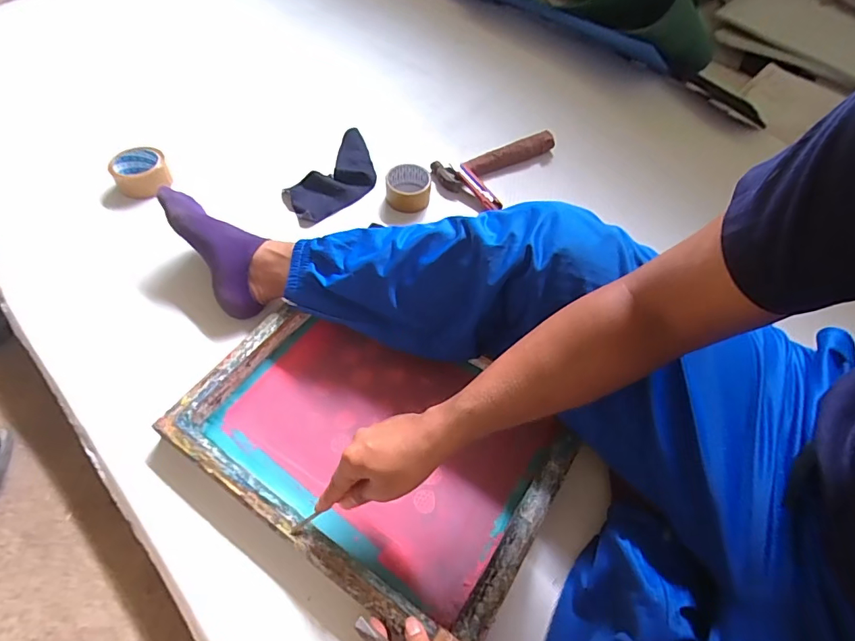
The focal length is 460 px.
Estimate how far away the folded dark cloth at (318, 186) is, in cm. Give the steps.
Opposite edges: (298, 218), (369, 151)
Real span ≈ 19.5 cm
Span in pixels = √((369 - 298)² + (218 - 151)²) = 98 px
Depth = focal length · real span / span in pixels = 460 · 19.5 / 98 = 91.5 cm
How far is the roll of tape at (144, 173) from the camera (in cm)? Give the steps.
Opposite edges: (109, 172), (170, 172)
Real span ≈ 11.5 cm
Span in pixels = 170 - 109 = 61 px
Depth = focal length · real span / span in pixels = 460 · 11.5 / 61 = 86.7 cm
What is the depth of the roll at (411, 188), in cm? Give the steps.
Opposite edges: (408, 163), (408, 213)
Real span ≈ 9.6 cm
Span in pixels = 213 - 163 = 50 px
Depth = focal length · real span / span in pixels = 460 · 9.6 / 50 = 88.3 cm
